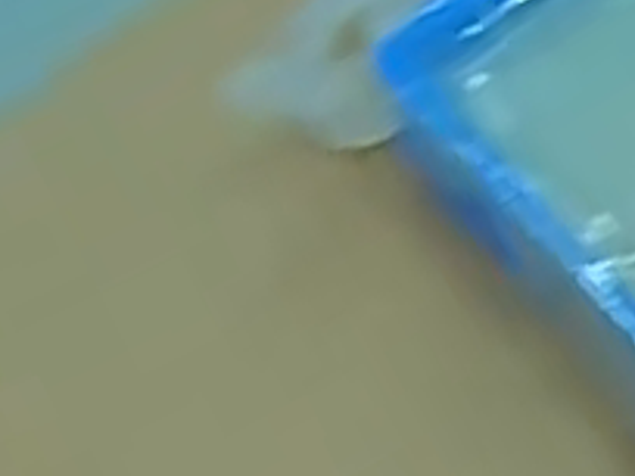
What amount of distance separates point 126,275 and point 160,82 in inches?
1.87

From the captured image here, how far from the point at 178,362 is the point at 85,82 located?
0.071 meters

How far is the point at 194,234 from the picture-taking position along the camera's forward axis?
42.7 cm

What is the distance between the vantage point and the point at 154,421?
1.376 ft

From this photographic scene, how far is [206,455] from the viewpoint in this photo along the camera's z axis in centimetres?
41.8

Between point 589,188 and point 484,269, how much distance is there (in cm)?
4.9

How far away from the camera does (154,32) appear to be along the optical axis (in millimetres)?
429

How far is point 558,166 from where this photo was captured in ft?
1.242

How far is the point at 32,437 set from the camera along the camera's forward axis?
1.367ft

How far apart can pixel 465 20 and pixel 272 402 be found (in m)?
0.103

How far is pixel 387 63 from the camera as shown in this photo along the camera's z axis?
0.391 meters

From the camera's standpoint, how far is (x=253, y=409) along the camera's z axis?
421mm

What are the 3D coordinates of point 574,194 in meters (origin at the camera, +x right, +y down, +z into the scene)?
(0.056, -0.009, 0.375)

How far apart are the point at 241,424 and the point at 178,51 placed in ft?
0.302

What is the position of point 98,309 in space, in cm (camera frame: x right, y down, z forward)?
(-5.2, 1.7, 42.4)

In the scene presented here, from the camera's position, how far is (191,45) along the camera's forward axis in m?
0.432

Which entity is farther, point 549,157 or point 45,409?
point 45,409

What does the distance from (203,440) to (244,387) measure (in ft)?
0.051

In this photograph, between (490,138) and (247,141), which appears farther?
(247,141)

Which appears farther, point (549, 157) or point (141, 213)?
point (141, 213)

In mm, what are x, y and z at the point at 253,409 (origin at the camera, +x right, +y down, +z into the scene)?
(-15, 41, 421)
